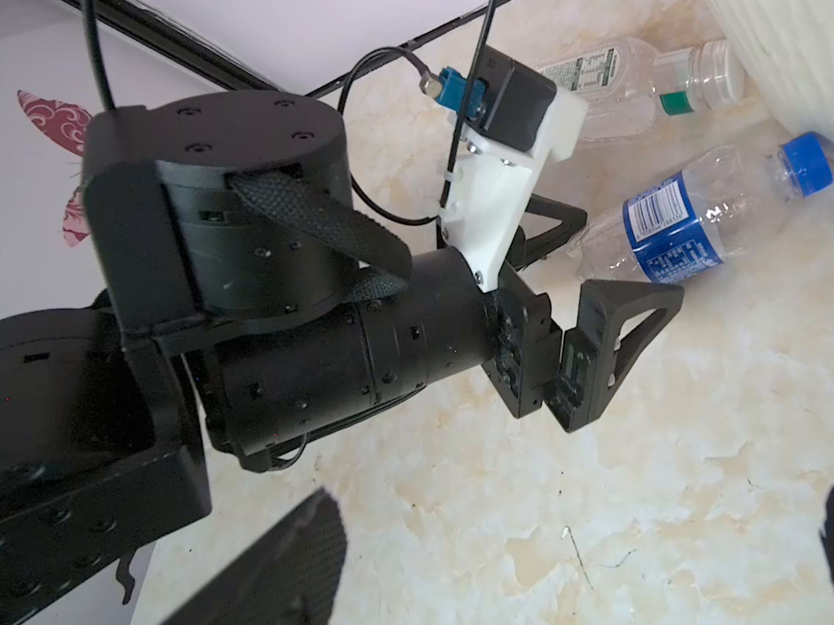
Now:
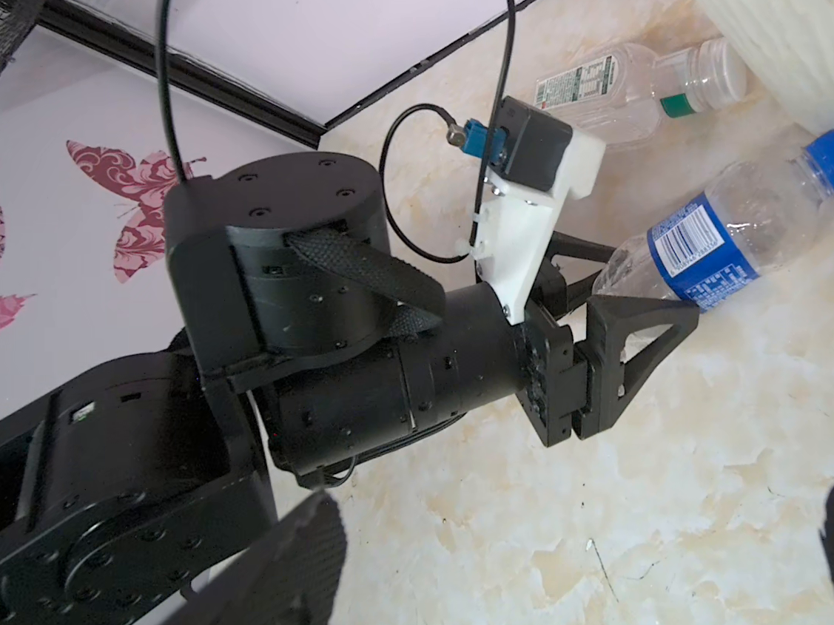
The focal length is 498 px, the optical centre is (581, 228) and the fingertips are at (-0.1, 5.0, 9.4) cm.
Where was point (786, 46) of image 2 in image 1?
[797, 54]
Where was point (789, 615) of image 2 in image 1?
[764, 602]
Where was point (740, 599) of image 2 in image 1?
[716, 587]
